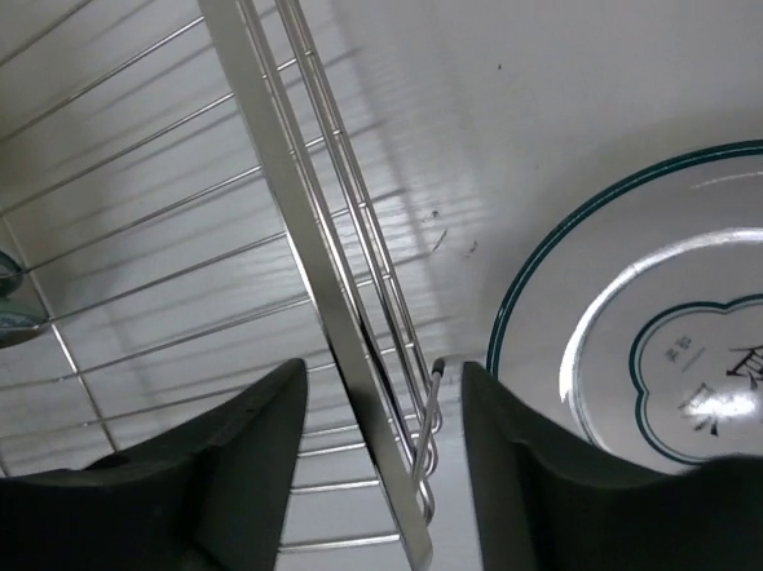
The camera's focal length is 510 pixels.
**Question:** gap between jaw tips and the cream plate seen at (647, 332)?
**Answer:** About 4.5 inches

